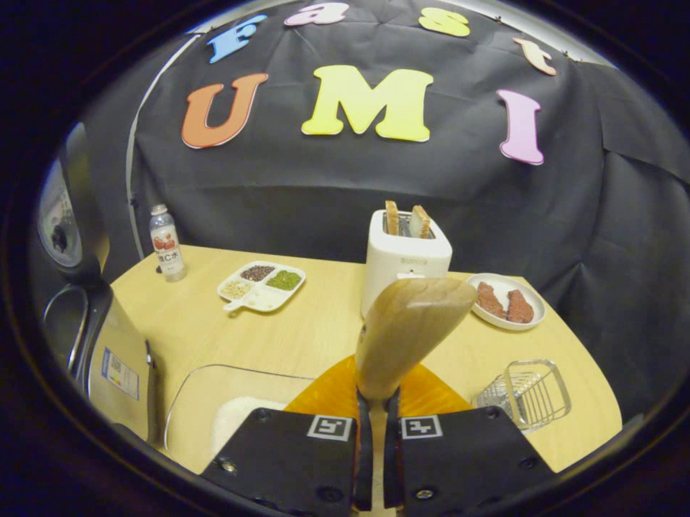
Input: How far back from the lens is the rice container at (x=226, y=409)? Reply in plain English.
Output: Somewhere near 18.5 cm.
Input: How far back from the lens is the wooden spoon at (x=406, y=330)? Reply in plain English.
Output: Somewhere near 7.0 cm.
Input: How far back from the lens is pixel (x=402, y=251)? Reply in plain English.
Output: Somewhere near 28.8 cm.
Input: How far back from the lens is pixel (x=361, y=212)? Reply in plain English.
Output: Somewhere near 59.7 cm.
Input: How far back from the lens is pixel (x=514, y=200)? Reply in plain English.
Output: Somewhere near 52.3 cm.
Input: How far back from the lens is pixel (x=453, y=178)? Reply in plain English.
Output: Somewhere near 53.2 cm.
